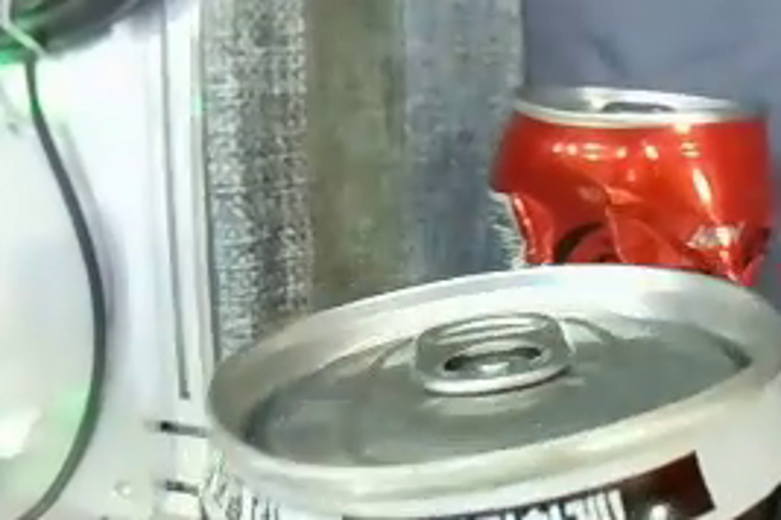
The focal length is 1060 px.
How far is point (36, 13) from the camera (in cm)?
40.1
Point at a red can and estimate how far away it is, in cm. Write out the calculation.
Pixel: (606, 176)
Edges: (496, 166), (772, 196)
Size in the image = √((772 - 496)² + (196 - 166)²) = 278 px
Actual size ≈ 5.1 cm
Depth = focal length · actual size / size in the image = 1060 · 5.1 / 278 = 19.4 cm
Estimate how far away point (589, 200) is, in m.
0.187
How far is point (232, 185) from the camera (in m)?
0.180
